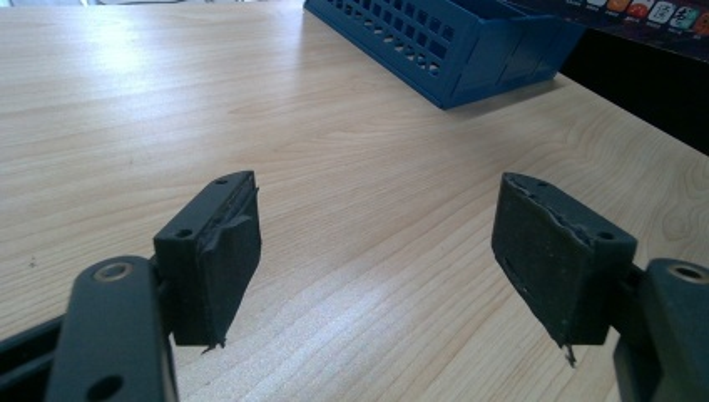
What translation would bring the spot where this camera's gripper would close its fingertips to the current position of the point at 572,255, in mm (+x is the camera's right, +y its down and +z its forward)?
(39, 16, -35)

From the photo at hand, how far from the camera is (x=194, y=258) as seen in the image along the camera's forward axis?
7.0 centimetres

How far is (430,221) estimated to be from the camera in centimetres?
25.1

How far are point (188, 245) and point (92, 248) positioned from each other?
15.4 cm

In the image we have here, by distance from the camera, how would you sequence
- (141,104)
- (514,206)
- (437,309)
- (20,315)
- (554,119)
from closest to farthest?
(514,206), (20,315), (437,309), (141,104), (554,119)

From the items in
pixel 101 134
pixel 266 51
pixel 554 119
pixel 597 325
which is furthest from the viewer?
pixel 554 119

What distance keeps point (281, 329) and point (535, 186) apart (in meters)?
0.135

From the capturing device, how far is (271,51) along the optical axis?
37.2 centimetres

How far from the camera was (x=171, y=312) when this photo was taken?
0.073 meters

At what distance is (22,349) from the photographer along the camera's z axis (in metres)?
0.058

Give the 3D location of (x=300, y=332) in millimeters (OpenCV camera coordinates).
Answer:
(-27, 64, 178)

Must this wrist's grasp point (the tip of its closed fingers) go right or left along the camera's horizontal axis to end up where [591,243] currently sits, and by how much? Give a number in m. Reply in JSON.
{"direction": "right", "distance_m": 0.040}

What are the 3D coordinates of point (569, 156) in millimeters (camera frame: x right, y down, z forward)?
(214, -45, 360)

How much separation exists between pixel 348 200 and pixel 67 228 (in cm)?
15.9

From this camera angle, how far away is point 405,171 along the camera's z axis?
0.932ft

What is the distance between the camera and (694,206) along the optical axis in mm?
345

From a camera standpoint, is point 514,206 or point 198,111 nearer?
point 514,206

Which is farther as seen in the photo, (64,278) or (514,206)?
(64,278)

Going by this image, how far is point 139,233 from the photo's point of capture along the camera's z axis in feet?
0.641

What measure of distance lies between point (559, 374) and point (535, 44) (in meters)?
0.345

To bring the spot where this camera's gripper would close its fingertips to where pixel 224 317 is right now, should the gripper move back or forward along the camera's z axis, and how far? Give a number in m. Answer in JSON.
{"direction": "back", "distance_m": 0.026}

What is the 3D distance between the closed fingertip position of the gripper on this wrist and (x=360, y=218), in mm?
132

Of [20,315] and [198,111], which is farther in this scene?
[198,111]

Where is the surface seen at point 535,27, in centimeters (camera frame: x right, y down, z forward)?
(18.6, -17.8, 37.0)

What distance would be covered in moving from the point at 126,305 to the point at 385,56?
1.275 feet

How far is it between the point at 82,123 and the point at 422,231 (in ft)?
0.785

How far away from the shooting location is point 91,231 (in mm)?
190
